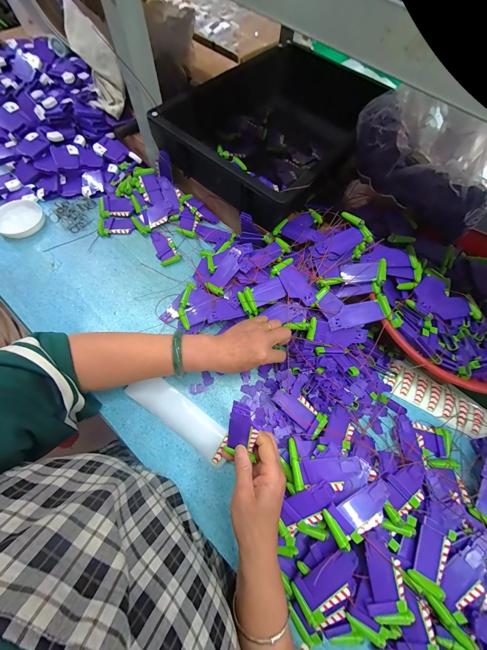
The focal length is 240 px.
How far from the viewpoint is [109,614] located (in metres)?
0.146

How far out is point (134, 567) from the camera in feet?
0.677

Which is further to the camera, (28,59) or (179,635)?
(28,59)

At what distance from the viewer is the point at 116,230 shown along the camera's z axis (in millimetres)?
506

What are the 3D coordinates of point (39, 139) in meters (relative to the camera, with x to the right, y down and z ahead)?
(-0.451, -0.410, 0.526)

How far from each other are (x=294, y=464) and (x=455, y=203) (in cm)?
47.0

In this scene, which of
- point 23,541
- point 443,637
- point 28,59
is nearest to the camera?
point 23,541

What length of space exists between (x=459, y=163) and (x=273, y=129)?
1.245 feet

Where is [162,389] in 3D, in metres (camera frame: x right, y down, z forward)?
(-0.131, 0.105, 0.386)

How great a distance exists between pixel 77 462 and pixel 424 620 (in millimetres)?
439

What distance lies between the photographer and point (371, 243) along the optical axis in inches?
15.54

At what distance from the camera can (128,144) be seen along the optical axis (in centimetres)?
55.6

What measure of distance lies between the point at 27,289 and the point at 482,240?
89.7 centimetres

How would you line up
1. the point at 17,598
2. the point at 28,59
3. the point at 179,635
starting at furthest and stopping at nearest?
the point at 28,59 > the point at 179,635 > the point at 17,598

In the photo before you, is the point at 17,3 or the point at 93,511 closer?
the point at 93,511

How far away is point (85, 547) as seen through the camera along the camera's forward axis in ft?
0.574

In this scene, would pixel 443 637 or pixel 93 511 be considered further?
pixel 443 637

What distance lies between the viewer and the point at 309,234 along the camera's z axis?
41.9 cm

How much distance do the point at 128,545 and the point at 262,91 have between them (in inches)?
33.14

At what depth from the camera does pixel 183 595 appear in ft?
0.677

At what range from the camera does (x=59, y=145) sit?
0.535 m

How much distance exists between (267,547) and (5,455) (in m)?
0.270

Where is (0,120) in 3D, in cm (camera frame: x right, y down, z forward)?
(-56.7, -47.7, 55.5)
